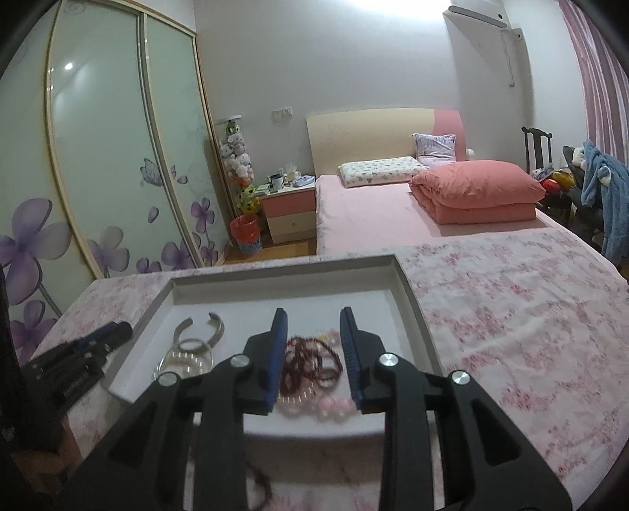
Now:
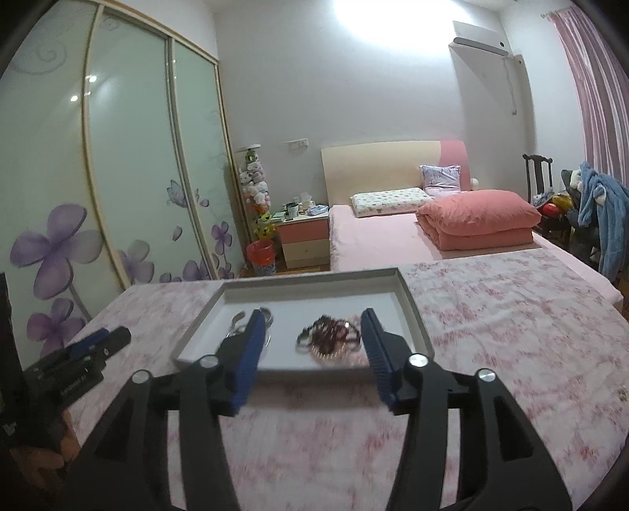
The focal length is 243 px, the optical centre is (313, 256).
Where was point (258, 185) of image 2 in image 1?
[240, 157]
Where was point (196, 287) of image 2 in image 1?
[151, 281]
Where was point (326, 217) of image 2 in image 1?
[312, 189]
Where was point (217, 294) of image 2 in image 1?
[163, 294]
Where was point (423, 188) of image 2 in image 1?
[417, 157]
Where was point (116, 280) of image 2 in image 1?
[88, 273]
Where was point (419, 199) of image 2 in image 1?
[412, 168]
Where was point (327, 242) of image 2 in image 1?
[314, 215]
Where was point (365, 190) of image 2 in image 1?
[354, 159]
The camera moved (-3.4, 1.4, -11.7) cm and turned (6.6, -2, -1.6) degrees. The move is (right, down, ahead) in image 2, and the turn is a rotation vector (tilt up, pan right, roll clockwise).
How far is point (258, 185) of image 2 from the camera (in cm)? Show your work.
In image 1: (240, 157)
Lens distortion: too large to triangulate
Depth by eye ≈ 210.0 cm
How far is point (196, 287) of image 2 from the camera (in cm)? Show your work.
In image 1: (151, 281)
Lens distortion: too large to triangulate
Depth by eye ≈ 52.3 cm
